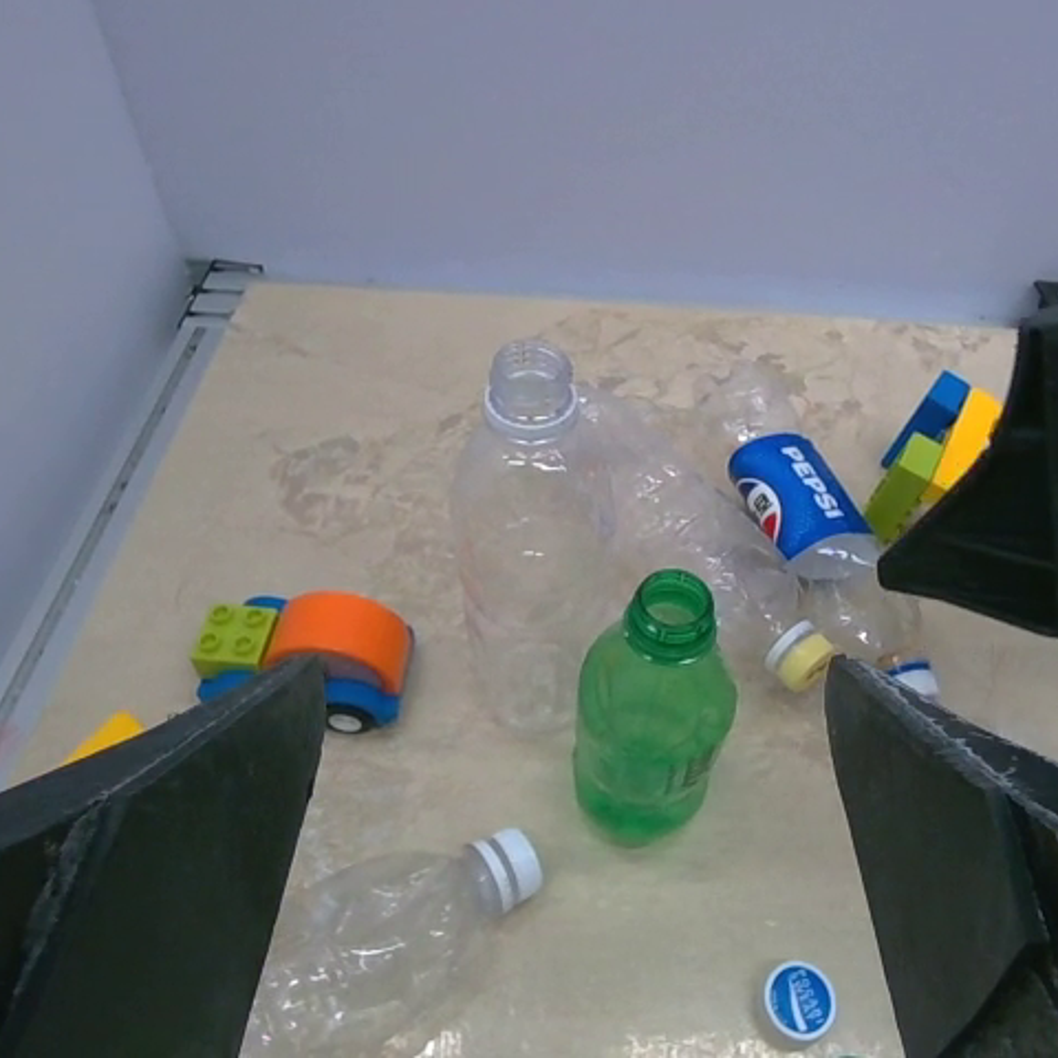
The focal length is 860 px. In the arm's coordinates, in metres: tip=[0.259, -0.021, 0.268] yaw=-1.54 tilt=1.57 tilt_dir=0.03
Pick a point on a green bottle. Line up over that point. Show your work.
Green bottle: at (657, 695)
Spot straight below the gripper: (556, 1024)
Offset right in the image ~ 0.030 m
Offset up in the image ~ 0.077 m
Image right, in the arm's axes = (cos(yaw), sin(yaw)) = (cos(-1.54), sin(-1.54)) = (0.031, -1.000)
Image up, in the arm's axes = (-sin(yaw), cos(yaw)) = (1.000, 0.031)
Move = offset right * image right + offset up * image up = 0.030 * (0.031, -1.000) + 0.077 * (1.000, 0.031) = (0.078, -0.028) m
New position = tip + move = (0.259, -0.021) + (0.078, -0.028) = (0.337, -0.049) m
Length of the move = sqrt(0.078**2 + (-0.028)**2) = 0.083 m
Lined up before the move (within 0.02 m)? 0.083 >= 0.02, so no
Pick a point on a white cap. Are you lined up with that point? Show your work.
White cap: at (510, 858)
Spot straight below the gripper: (556, 1024)
Offset right in the image ~ -0.021 m
Offset up in the image ~ 0.055 m
Image right, in the arm's axes = (cos(yaw), sin(yaw)) = (cos(-1.54), sin(-1.54)) = (0.031, -1.000)
Image up, in the arm's axes = (-sin(yaw), cos(yaw)) = (1.000, 0.031)
Move = offset right * image right + offset up * image up = -0.021 * (0.031, -1.000) + 0.055 * (1.000, 0.031) = (0.054, 0.023) m
New position = tip + move = (0.259, -0.021) + (0.054, 0.023) = (0.313, 0.002) m
Length of the move = sqrt(0.054**2 + 0.023**2) = 0.059 m
Lined up (within 0.02 m)? 0.059 >= 0.02, so no
